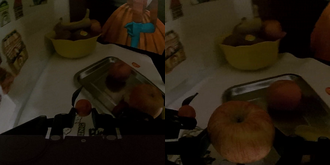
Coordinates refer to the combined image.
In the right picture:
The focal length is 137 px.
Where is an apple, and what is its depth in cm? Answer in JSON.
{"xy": [241, 132], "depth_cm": 10.2}
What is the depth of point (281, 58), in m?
0.451
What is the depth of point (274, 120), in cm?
25.7
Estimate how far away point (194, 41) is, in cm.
36.4
